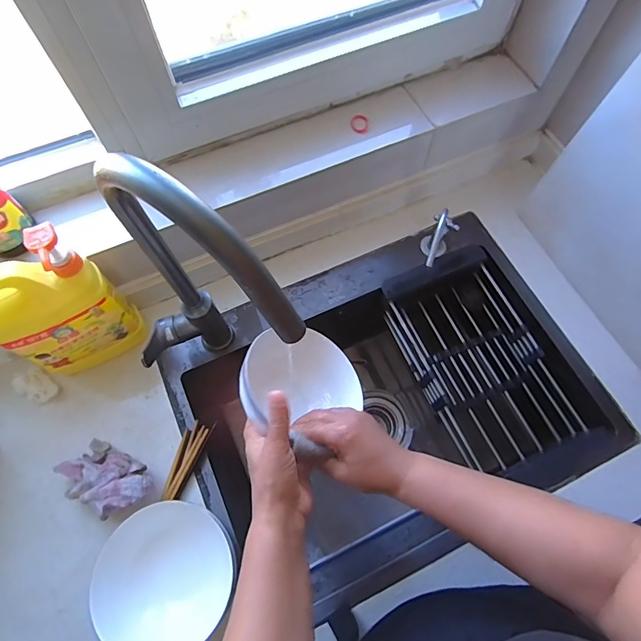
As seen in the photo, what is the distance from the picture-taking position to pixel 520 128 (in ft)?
2.479

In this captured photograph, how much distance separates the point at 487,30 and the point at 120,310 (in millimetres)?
695

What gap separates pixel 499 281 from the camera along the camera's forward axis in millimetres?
706

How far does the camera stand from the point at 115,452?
0.560 m

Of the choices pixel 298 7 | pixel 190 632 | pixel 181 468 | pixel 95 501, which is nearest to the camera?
pixel 190 632

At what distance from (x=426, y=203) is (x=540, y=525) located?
54.9cm

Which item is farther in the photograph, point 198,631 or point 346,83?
point 346,83

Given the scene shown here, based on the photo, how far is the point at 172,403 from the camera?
609 millimetres

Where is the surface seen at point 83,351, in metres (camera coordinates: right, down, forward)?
(-0.324, 0.042, 0.570)

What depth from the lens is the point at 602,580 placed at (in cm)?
33.4

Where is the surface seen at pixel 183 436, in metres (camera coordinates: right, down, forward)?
(-0.194, 0.164, 0.587)

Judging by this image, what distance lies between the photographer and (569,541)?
1.149 feet

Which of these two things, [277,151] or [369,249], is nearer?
[277,151]

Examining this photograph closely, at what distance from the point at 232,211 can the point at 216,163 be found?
0.106m

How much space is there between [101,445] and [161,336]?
0.172m

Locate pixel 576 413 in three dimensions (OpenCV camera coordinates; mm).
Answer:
(401, 146, 651)

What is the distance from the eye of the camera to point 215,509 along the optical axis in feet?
1.815

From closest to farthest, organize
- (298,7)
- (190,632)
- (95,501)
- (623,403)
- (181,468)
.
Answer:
(190,632) < (95,501) < (181,468) < (623,403) < (298,7)

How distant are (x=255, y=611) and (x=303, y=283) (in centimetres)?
46.8

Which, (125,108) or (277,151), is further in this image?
(277,151)

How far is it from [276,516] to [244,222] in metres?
0.505

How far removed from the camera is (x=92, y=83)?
474mm

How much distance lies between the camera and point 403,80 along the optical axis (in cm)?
67.2
